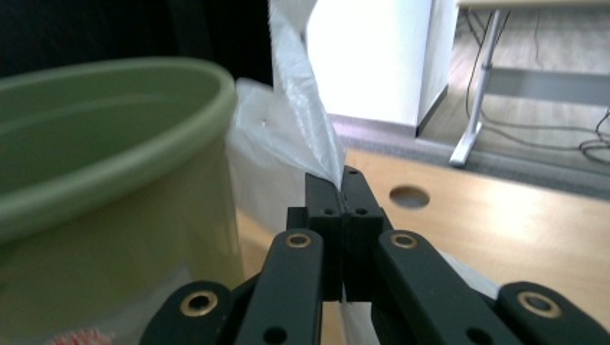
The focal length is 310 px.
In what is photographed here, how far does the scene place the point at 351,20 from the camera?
1603mm

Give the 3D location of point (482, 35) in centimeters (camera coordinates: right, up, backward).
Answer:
(212.2, 162.9, -369.3)

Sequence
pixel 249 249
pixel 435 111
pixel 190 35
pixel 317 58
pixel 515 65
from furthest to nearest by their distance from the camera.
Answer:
1. pixel 515 65
2. pixel 435 111
3. pixel 317 58
4. pixel 190 35
5. pixel 249 249

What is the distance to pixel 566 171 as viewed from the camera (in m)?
1.42

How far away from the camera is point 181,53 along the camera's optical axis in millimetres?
1432

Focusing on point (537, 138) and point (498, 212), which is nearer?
point (498, 212)

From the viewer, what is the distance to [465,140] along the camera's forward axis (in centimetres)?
164.8

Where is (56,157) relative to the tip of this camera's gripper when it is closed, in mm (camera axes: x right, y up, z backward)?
(-205, 18, -134)

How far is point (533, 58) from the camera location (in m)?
2.74

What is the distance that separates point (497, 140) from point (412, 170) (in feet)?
5.10

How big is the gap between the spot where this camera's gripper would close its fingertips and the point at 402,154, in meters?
1.62

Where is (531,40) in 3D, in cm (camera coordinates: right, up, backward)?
(236.6, 136.6, -323.0)

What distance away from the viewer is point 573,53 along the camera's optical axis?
2.74 metres

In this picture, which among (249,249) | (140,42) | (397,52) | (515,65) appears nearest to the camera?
(249,249)

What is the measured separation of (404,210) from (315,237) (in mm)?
326

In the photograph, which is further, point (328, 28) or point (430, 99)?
point (430, 99)

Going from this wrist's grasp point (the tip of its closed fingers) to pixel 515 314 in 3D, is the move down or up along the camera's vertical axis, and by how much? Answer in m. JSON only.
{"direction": "down", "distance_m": 0.017}

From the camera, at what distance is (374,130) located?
1883mm

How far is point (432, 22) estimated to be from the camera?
1.50 meters

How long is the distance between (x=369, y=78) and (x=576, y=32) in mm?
3192

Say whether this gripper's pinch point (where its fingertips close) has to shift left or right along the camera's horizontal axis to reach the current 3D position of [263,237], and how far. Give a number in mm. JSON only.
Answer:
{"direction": "left", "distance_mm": 53}

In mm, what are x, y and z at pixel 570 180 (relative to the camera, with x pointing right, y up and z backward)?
(1174, -37, -1369)

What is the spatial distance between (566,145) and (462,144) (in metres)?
0.53

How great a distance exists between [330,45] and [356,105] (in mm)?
374

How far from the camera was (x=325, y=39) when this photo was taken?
1715 millimetres

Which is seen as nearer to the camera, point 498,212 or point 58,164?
point 58,164

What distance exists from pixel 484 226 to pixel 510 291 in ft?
1.08
